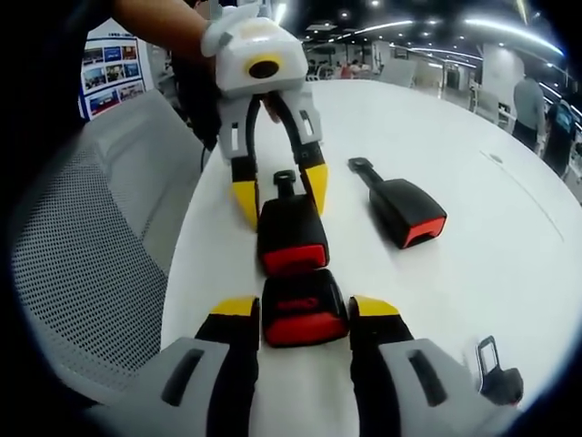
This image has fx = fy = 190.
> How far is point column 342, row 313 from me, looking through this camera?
101 mm
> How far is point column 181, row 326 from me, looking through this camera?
124 mm
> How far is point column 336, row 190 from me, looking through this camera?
232 mm
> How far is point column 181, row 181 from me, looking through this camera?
310 mm
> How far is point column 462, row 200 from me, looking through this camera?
190 mm
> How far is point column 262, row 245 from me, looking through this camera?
145 mm
